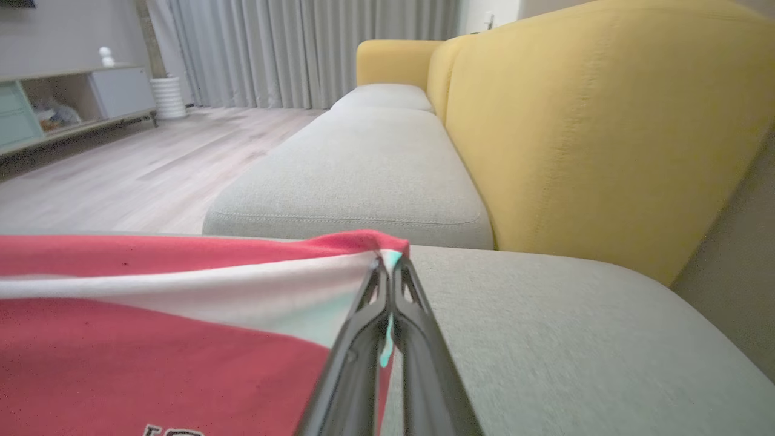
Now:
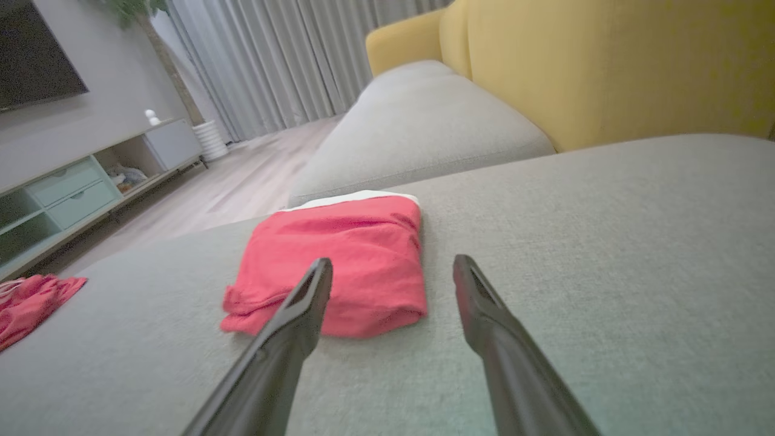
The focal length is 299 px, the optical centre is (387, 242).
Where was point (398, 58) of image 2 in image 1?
[385, 74]
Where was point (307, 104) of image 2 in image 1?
[285, 90]
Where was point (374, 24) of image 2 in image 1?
[372, 29]
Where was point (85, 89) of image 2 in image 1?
[31, 5]
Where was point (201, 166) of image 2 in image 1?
[150, 122]
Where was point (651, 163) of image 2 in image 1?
[561, 305]
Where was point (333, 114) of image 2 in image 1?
[309, 107]
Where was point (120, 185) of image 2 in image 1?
[45, 122]
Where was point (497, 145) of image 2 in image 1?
[438, 216]
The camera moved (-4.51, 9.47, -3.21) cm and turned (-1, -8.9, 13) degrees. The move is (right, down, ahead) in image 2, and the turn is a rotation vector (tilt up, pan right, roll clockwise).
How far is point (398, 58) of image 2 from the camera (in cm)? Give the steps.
In image 1: (385, 74)
Lens distortion: small
With the camera's turn undone = (385, 74) rotated by (1, 8.9, -13) degrees = (393, 66)
Parallax in y = 66 - 58 = 8 px, too small to triangulate
Depth: about 248.3 cm
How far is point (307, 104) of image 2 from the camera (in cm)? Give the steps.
In image 1: (285, 90)
Lens distortion: small
With the camera's turn undone = (285, 90) rotated by (1, 8.9, -13) degrees = (303, 112)
Parallax in y = 112 - 104 = 8 px, too small to triangulate
Depth: about 354.2 cm
